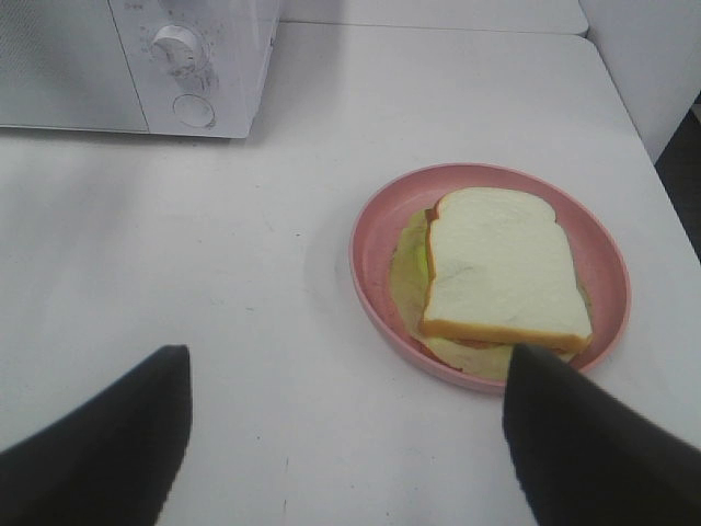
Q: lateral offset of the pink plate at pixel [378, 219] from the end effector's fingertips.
3.0cm to the right

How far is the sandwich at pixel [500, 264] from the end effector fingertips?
around 28.3cm

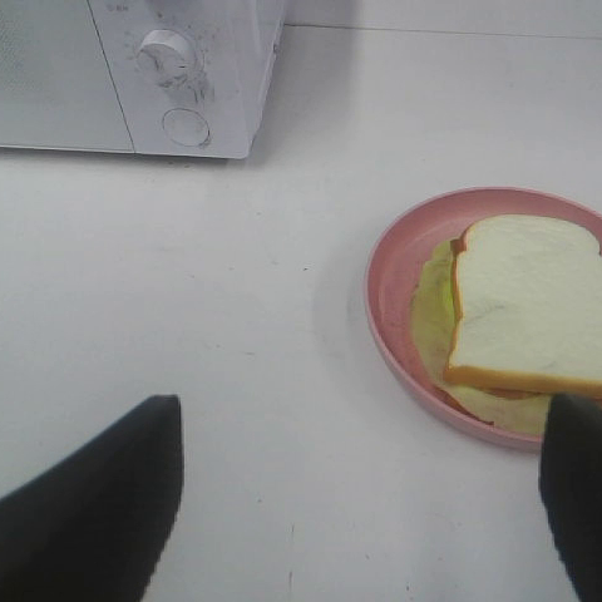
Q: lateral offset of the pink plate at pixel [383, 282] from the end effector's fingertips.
1.9cm to the right

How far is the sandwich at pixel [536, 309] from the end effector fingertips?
around 28.0cm

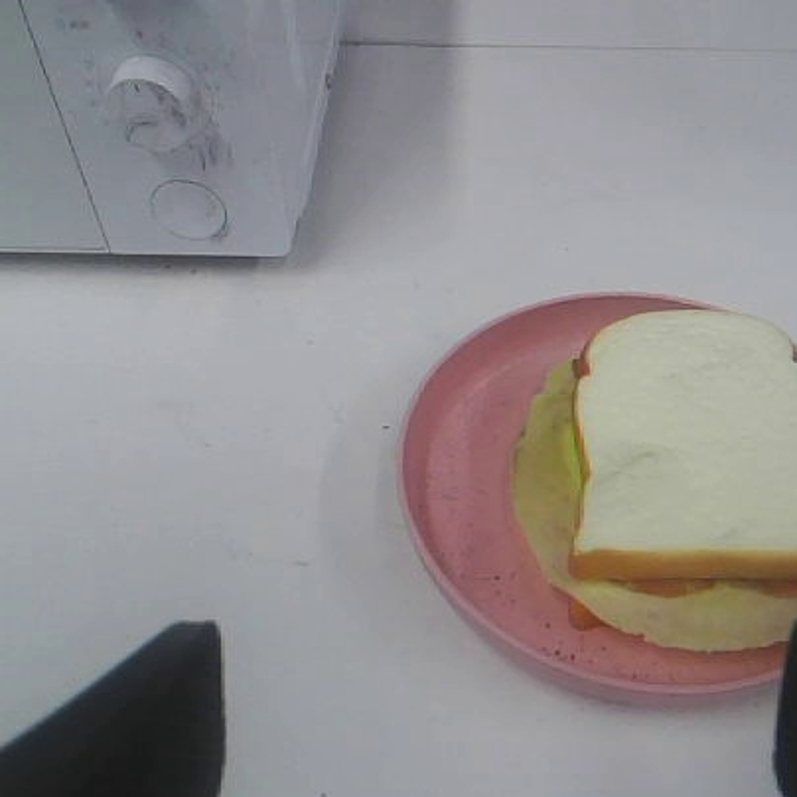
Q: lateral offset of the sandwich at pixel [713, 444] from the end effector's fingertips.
8.8cm to the right

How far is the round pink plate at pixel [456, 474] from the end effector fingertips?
around 32.2cm

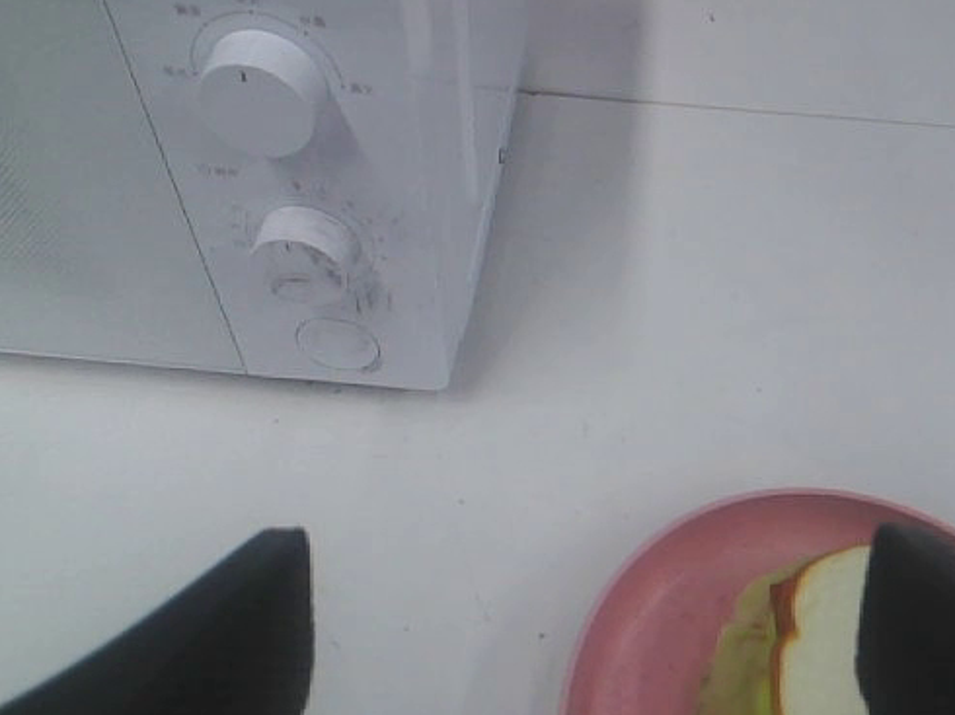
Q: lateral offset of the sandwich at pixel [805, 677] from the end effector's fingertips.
7.7cm to the right

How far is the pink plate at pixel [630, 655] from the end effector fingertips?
around 28.1cm

